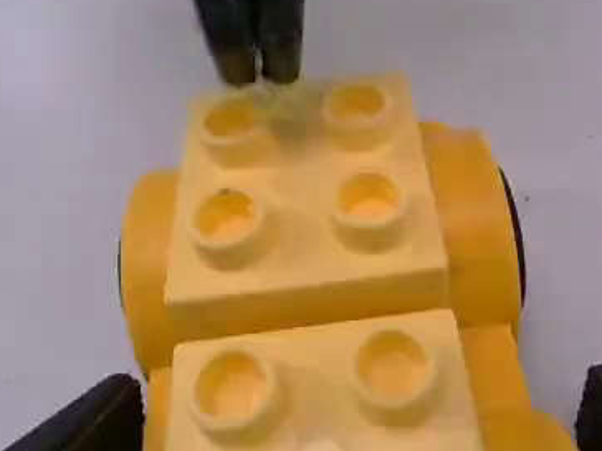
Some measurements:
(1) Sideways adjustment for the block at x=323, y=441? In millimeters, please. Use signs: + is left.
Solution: 4
